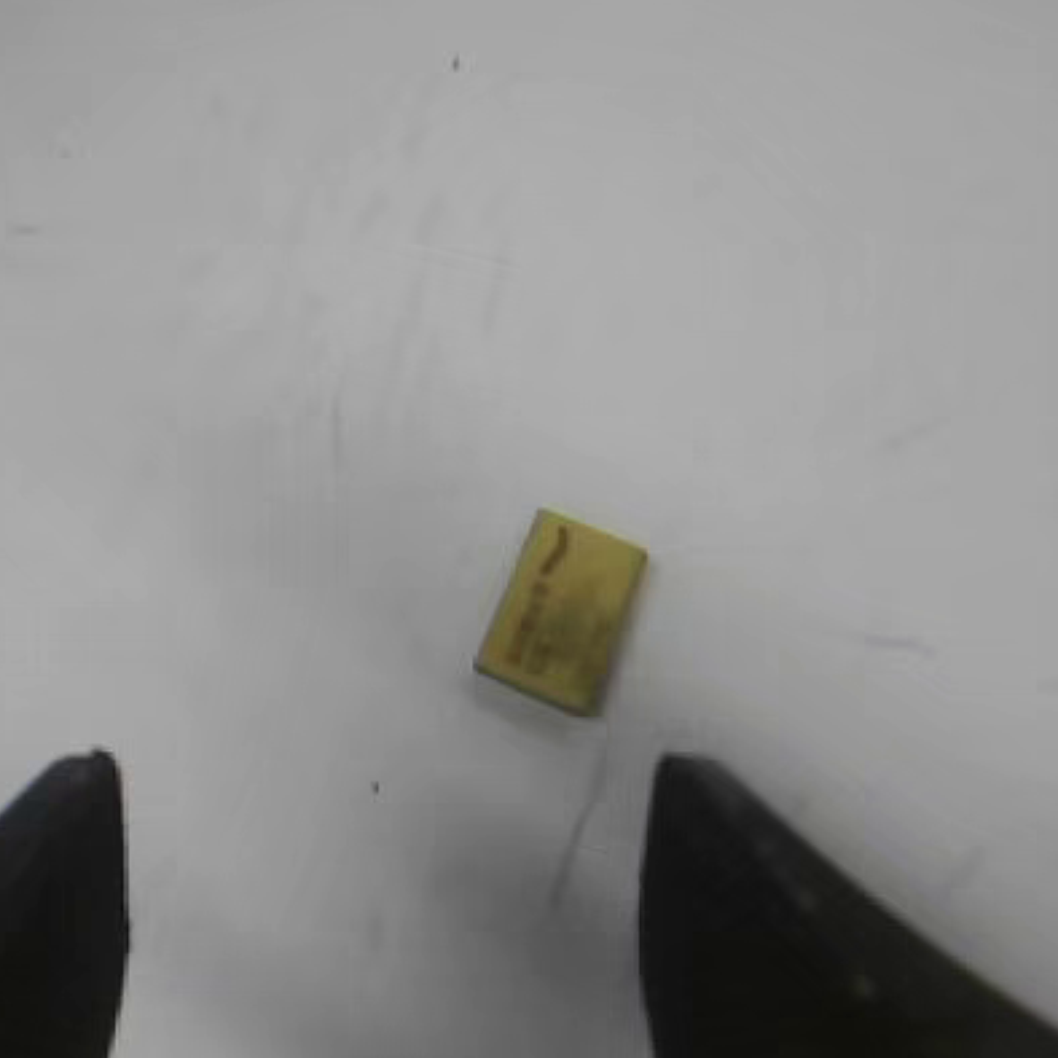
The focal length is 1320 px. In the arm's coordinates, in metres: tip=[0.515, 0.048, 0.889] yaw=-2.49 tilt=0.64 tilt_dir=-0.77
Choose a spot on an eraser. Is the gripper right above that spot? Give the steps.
Eraser: at (562, 610)
Where the gripper would land: (437, 846)
Error right in the image ≈ 0.023 m
Error up in the image ≈ 0.039 m
Image right, in the arm's axes = (cos(yaw), sin(yaw)) = (cos(-2.49), sin(-2.49)) = (-0.795, -0.606)
Image up, in the arm's axes = (-sin(yaw), cos(yaw)) = (0.606, -0.795)
Move = error right · image right + error up · image up = 0.023 · (-0.795, -0.606) + 0.039 · (0.606, -0.795) = (0.005, -0.045) m
Target = tip + move = (0.515, 0.048) + (0.005, -0.045) = (0.520, 0.003) m
Length of the move = √(0.005² + (-0.045)²) = 0.045 m
Lined up (within 0.02 m)? 0.045 ≥ 0.02, so no
